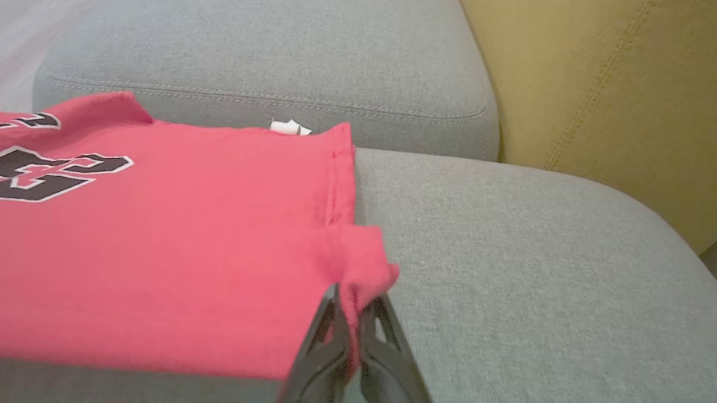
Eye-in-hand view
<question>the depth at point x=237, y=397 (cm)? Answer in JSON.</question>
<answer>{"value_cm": 15.3}</answer>
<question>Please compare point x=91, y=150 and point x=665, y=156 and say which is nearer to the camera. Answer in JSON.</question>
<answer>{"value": "point x=91, y=150"}</answer>
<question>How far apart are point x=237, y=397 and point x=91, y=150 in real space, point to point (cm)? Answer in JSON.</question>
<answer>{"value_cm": 19.6}</answer>
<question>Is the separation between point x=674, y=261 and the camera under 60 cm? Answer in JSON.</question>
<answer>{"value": true}</answer>
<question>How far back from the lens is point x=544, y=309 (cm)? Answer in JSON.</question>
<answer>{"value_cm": 21.6}</answer>
